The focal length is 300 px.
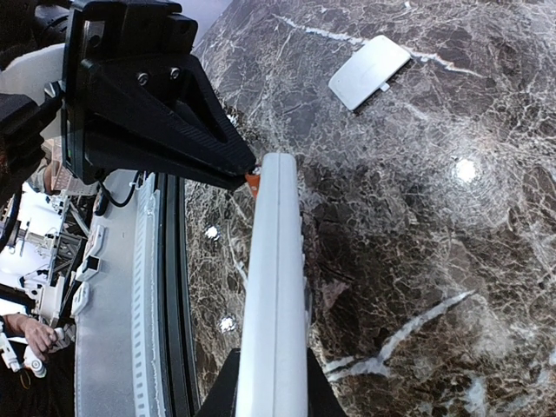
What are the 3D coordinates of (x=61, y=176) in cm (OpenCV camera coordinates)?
(-65.6, -10.1, 77.5)

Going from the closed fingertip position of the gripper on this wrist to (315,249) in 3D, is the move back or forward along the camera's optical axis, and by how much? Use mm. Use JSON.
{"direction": "forward", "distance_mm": 56}

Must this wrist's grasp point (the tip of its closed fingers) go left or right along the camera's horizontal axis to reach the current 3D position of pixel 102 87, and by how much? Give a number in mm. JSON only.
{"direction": "left", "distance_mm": 69}

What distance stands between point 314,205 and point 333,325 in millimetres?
64

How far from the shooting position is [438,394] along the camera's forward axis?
3.21 inches

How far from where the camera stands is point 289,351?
65mm

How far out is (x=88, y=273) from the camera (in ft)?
1.687

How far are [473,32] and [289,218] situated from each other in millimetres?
139

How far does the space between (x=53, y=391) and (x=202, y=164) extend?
0.894 m

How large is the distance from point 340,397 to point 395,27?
19.7cm

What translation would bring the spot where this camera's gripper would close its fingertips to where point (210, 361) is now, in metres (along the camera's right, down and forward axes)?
(-0.040, 0.051, 0.087)

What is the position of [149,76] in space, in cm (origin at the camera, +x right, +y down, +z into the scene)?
(-5.7, -6.3, 12.4)

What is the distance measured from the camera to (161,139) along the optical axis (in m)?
0.116

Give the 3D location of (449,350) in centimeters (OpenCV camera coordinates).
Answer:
(6.5, 5.1, 8.6)

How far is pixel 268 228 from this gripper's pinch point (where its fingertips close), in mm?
46

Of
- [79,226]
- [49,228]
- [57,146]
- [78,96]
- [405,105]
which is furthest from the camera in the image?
[79,226]

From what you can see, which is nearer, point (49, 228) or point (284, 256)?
point (284, 256)

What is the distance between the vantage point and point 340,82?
0.168 meters

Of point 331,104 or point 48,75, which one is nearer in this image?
point 48,75

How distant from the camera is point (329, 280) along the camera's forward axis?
13.7cm

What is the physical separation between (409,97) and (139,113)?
0.421 ft

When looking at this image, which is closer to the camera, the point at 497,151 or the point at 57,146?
the point at 497,151

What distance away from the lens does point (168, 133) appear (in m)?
0.115

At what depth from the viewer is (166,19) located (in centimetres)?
12.6

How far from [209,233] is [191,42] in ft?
0.470

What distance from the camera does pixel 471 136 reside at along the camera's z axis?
0.342 ft

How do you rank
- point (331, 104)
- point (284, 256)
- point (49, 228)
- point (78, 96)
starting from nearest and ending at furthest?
point (284, 256)
point (78, 96)
point (331, 104)
point (49, 228)
